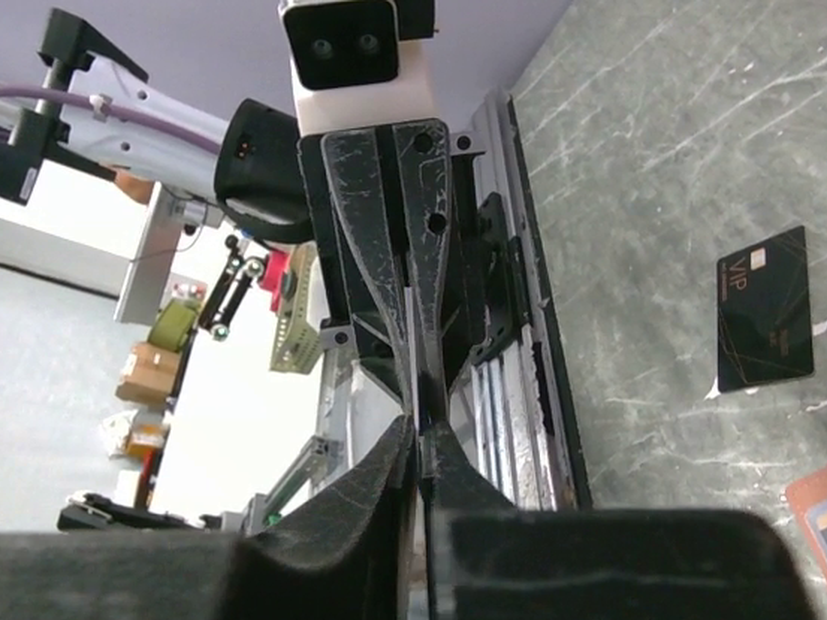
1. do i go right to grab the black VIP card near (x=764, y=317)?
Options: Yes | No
Yes
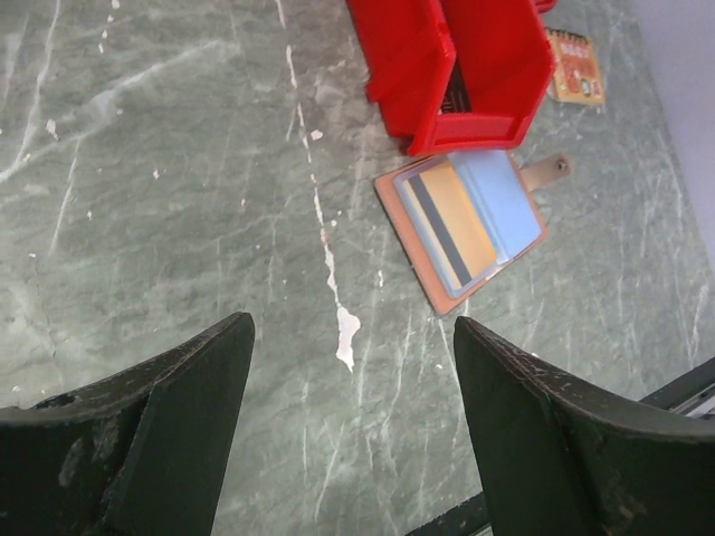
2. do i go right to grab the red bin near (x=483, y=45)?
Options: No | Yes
Yes
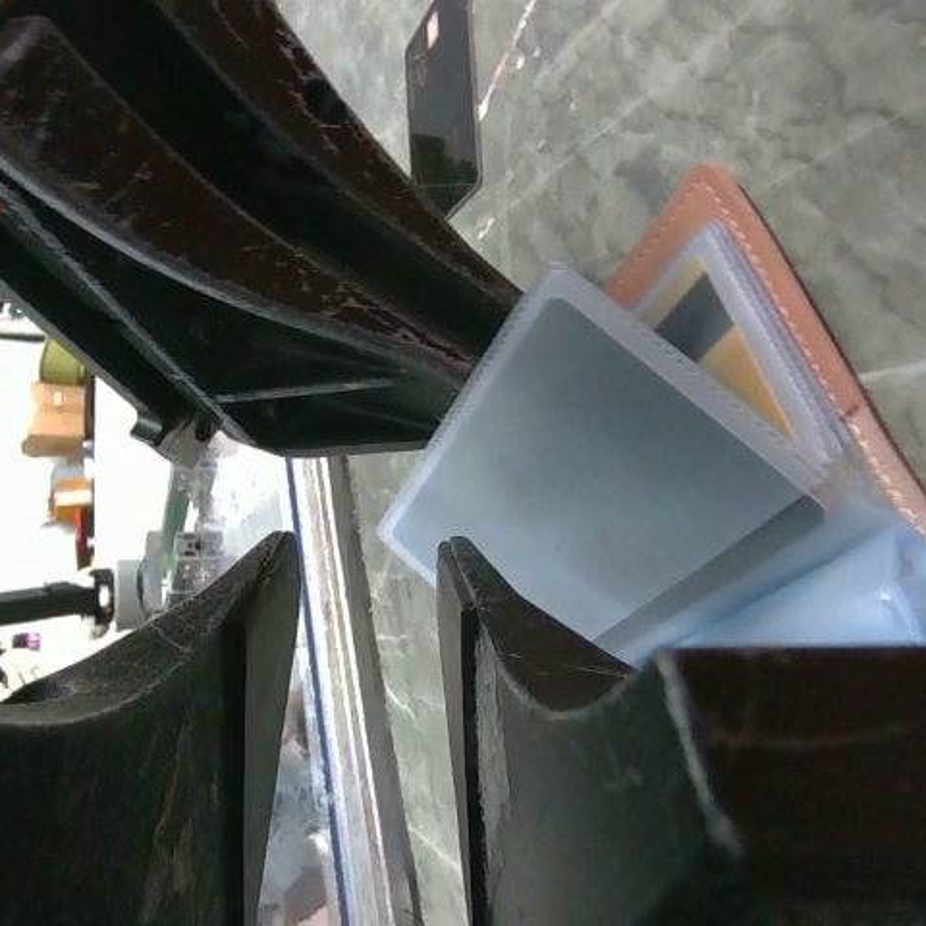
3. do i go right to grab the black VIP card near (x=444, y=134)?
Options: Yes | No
Yes
